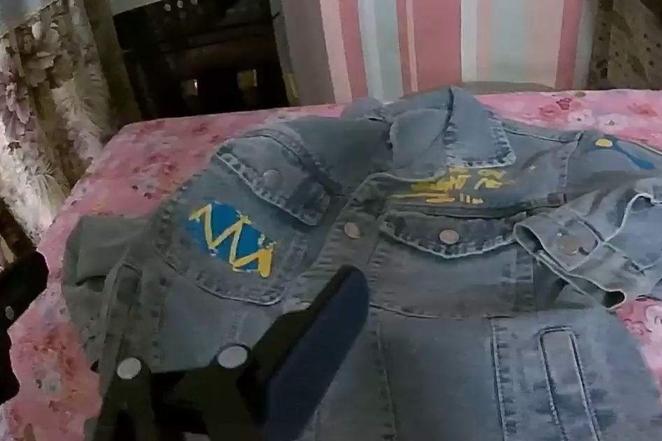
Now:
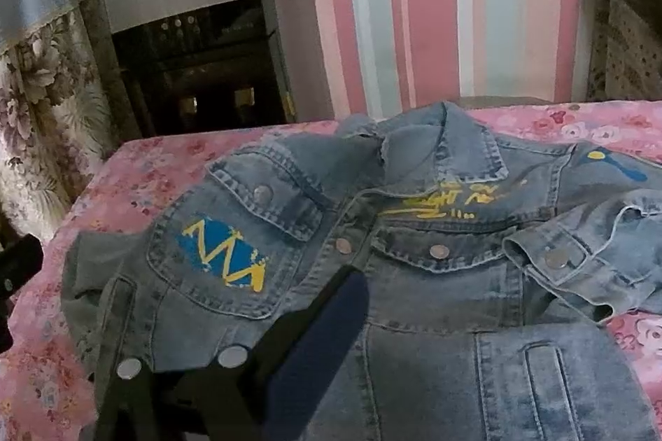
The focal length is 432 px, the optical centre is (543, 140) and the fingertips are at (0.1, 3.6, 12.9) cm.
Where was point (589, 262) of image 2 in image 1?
[600, 248]
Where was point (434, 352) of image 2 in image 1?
[451, 337]
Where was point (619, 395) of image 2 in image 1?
[634, 379]
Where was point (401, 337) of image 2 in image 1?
[416, 321]
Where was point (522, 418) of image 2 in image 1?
[538, 403]
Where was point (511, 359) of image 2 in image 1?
[527, 344]
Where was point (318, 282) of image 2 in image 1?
[329, 268]
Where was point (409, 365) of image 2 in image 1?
[427, 350]
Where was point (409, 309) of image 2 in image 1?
[423, 293]
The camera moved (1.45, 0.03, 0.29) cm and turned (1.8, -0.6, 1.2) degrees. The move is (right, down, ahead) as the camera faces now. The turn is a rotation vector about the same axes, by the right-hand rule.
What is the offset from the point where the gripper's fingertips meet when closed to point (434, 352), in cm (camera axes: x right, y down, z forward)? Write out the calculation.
In image 1: (451, 337)
Lens distortion: too large to triangulate
Depth ≈ 22.9 cm
Right of the camera ≈ -6.5 cm
Down from the camera ≈ 12.6 cm
Offset = (right, down, depth) - fingertips = (-6.5, 12.6, 22.9) - (0.1, 3.6, 12.9) = (-6.6, 9.0, 10.0) cm
Would closing now pinch that exact spot? no
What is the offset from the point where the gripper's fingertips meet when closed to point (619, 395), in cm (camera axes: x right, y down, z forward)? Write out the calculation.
In image 1: (634, 379)
Lens distortion: large, but it mostly cancels out here
Without the rotation = (634, 379) rotated by (-1.8, 0.6, -1.2) degrees = (646, 396)
Shift in x = 646 - 619 = 27 px
Pixels from centre = 646 - 543 = 103 px
Depth = (focal length × move right - pixels from centre × move ahead) / shift = (432 × 1.45 - 103 × 0.29) / 27 = (626.4 - 29.87) / 27 = 596.53 / 27 = 22.1 cm
Right of the camera ≈ 4.5 cm
Down from the camera ≈ 15.1 cm
Offset = (right, down, depth) - fingertips = (4.5, 15.1, 22.1) - (0.1, 3.6, 12.9) = (4.4, 11.5, 9.2) cm
Would closing now pinch that exact spot? no
